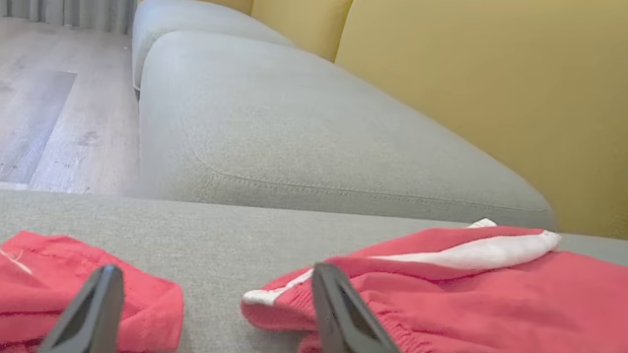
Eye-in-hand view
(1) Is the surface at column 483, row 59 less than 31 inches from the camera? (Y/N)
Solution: N
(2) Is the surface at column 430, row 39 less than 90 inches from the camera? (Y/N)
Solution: Y
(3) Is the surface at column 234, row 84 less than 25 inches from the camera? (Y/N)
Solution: N
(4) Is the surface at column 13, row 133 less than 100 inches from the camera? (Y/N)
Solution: Y
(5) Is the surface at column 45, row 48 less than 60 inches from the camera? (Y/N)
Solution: N
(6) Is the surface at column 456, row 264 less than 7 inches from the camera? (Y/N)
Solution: N
